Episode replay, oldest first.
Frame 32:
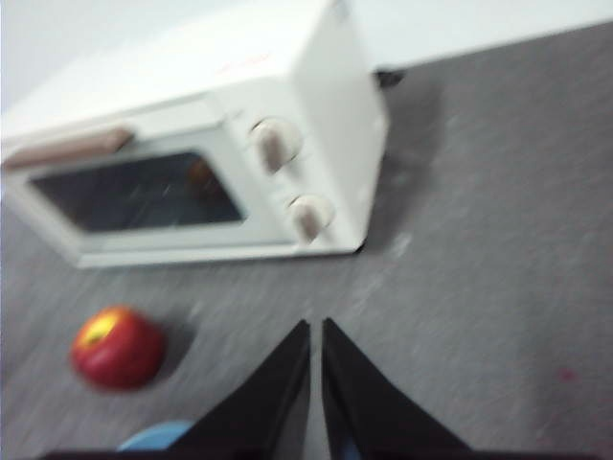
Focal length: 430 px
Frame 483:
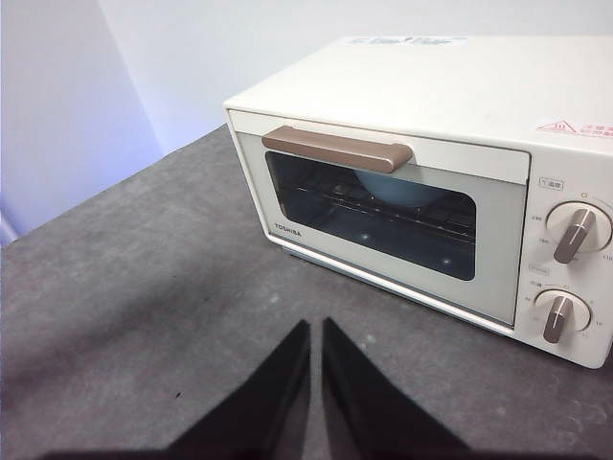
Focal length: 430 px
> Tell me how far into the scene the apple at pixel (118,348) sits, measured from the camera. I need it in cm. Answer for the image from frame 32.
It's roughly 35.8 cm from the lens.
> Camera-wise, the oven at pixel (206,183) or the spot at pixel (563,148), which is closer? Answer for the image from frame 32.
That's the oven at pixel (206,183).
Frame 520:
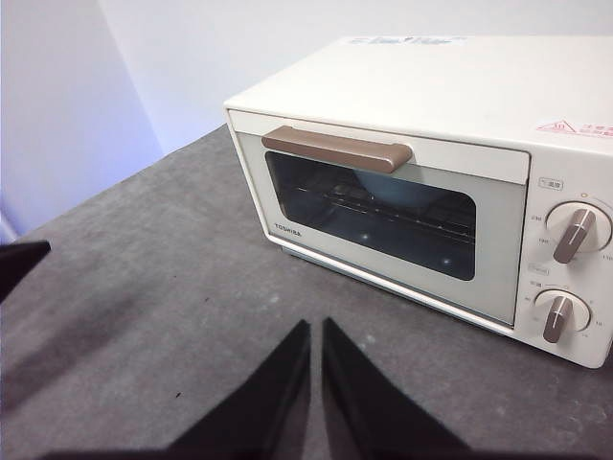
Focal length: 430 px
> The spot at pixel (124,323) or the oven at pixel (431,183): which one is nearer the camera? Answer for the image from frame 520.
Looks like the oven at pixel (431,183).
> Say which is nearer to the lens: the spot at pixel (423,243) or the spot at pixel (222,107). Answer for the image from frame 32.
That would be the spot at pixel (222,107).
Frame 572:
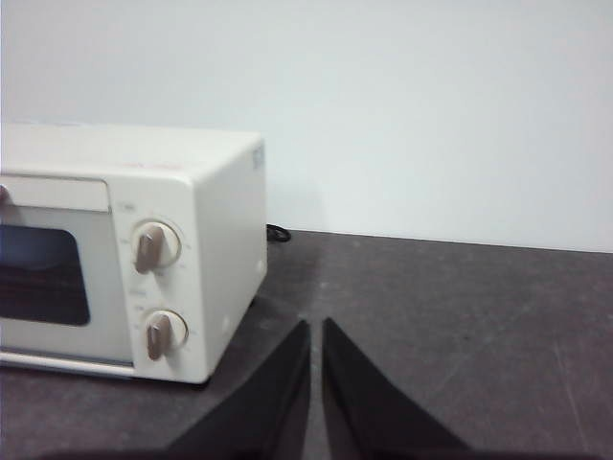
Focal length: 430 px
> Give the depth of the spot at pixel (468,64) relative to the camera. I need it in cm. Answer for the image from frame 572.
About 64.3 cm from the camera.
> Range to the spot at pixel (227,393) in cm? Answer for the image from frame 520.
About 40.1 cm from the camera.
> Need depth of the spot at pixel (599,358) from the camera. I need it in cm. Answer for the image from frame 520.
Close to 31.8 cm.
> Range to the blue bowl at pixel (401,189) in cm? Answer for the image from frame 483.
I'd estimate 35.3 cm.
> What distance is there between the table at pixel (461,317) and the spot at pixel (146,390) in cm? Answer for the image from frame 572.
It comes to 35.8 cm.
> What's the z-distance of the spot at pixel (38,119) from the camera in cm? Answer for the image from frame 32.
Maybe 38.8 cm.
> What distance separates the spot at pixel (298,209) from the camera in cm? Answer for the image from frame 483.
Maybe 47.0 cm.
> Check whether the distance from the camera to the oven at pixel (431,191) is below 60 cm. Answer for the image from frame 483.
yes
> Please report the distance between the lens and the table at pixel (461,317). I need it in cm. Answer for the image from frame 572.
I'd estimate 52.6 cm.
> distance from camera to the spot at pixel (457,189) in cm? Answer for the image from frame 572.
It's about 71.4 cm away.
